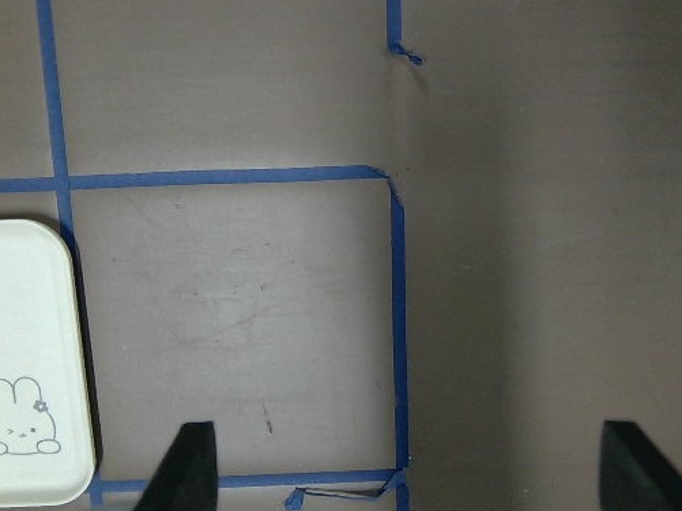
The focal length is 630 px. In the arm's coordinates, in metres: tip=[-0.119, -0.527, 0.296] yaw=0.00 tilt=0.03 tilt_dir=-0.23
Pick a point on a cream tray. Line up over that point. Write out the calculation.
Cream tray: pixel (10, 329)
Where the gripper would land: (374, 236)
Error right in the picture ≈ -0.271 m
Error up in the picture ≈ -0.064 m
Picture right, in the arm's axes = (cos(yaw), sin(yaw)) = (cos(0.00), sin(0.00)) = (1.000, 0.000)
Picture up, in the arm's axes = (-sin(yaw), cos(yaw)) = (0.000, 1.000)
Move = error right × picture right + error up × picture up = -0.271 × (1.000, 0.000) + (-0.064) × (0.000, 1.000) = (-0.271, -0.064) m
New position = tip + move = (-0.119, -0.527) + (-0.271, -0.064) = (-0.390, -0.591) m
Length of the move = √((-0.271)² + (-0.064)²) = 0.278 m
Lined up already (within 0.02 m)? 0.278 ≥ 0.02, so no
